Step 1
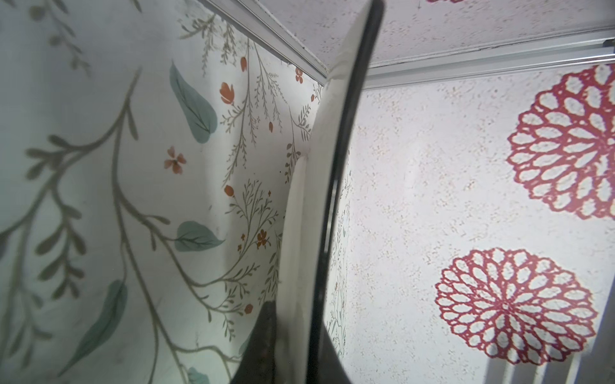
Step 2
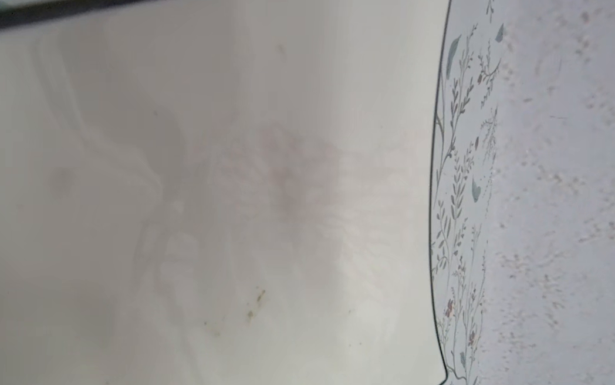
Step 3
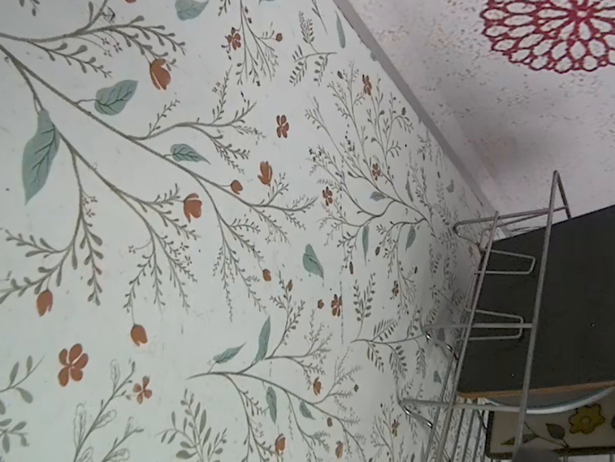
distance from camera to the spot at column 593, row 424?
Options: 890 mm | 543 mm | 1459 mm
543 mm
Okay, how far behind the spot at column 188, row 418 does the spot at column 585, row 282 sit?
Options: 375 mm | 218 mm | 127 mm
218 mm
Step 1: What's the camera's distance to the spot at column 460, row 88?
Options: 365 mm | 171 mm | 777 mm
365 mm
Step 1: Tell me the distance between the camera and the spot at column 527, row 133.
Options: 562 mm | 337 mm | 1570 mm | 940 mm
337 mm
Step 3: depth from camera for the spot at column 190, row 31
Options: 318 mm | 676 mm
318 mm
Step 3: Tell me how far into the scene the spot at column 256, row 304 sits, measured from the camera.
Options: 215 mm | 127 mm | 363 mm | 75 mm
363 mm
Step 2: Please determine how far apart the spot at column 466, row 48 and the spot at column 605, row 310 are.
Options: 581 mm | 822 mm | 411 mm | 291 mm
291 mm
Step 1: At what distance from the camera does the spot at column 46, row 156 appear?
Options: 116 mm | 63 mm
63 mm
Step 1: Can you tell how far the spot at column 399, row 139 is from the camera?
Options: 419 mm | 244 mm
419 mm
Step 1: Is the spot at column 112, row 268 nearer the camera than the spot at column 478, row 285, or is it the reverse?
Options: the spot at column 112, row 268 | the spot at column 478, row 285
the spot at column 112, row 268
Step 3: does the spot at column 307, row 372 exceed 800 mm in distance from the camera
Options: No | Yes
No
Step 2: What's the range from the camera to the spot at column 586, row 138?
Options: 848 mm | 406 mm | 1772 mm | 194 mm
406 mm
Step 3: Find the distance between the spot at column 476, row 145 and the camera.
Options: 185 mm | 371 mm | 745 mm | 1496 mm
745 mm
